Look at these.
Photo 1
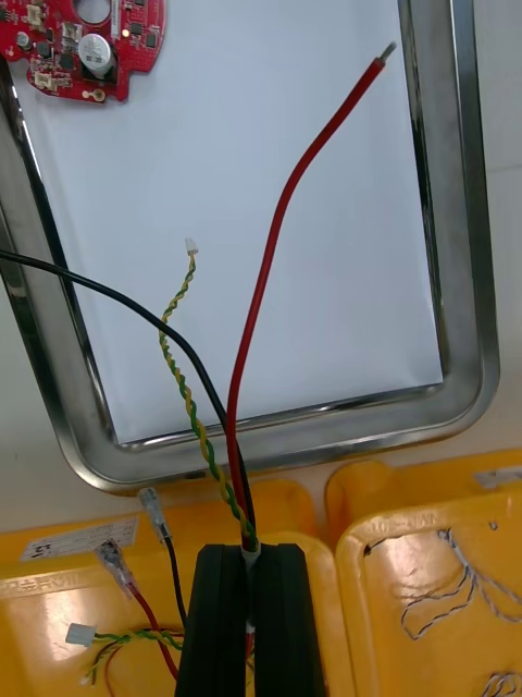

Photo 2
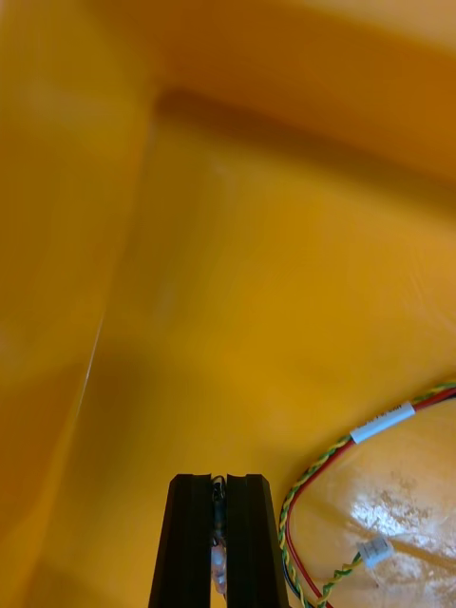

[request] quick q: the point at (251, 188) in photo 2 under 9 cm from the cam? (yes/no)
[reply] No
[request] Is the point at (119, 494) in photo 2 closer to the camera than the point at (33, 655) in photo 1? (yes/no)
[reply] Yes
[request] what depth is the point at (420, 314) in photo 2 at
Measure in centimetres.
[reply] 12.3
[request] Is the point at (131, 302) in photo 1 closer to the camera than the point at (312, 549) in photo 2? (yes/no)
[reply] No
